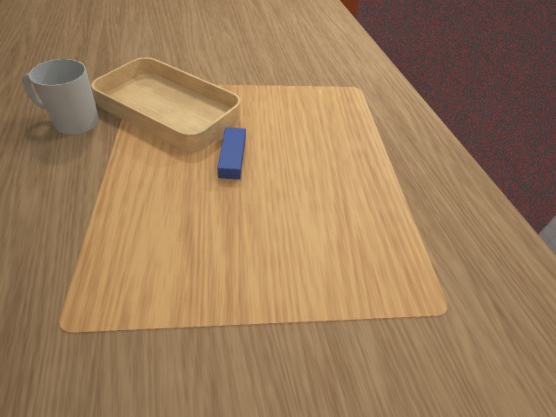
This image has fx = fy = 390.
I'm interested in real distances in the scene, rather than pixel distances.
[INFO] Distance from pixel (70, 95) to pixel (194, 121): 17.1 centimeters
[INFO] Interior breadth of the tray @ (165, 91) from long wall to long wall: 12.0 centimeters
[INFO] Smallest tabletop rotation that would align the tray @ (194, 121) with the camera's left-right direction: 33 degrees
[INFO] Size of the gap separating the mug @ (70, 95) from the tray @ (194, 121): 1.1 centimeters
